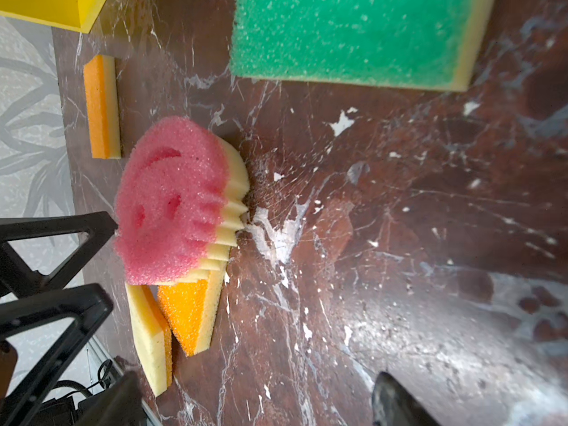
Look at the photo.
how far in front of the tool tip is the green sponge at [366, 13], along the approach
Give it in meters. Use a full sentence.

Measured along the approach axis, the fingertips are short of the green sponge at [366, 13] by 0.07 m.

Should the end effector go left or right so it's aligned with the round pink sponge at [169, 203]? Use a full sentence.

Aligning the TCP with the round pink sponge at [169, 203] requires a shift to the left.

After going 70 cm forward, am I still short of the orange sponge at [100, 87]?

no

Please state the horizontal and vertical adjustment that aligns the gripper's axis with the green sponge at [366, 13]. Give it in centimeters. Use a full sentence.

The alignment correction needed for the green sponge at [366, 13] in the gripper frame is 4 cm right and 10 cm up.

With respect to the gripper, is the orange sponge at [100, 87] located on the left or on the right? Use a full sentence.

To bring the tool in line with the orange sponge at [100, 87], nudge it left.

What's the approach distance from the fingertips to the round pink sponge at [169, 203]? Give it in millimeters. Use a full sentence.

The round pink sponge at [169, 203] lies ahead of the gripper tips, along the gripper axis, by 105 mm.

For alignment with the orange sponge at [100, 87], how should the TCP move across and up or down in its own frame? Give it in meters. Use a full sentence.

To line the gripper up with the orange sponge at [100, 87] in its own frame, it should move 0.19 m left and 0.05 m up.

